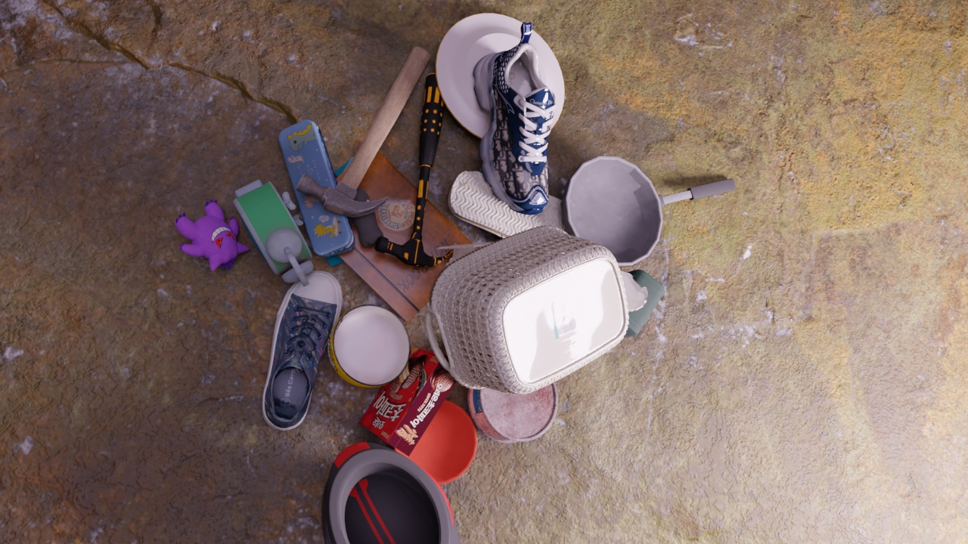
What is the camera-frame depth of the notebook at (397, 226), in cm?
106.3
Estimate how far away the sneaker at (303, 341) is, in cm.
97.9
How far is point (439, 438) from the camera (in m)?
1.001
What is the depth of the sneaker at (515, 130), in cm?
102.8
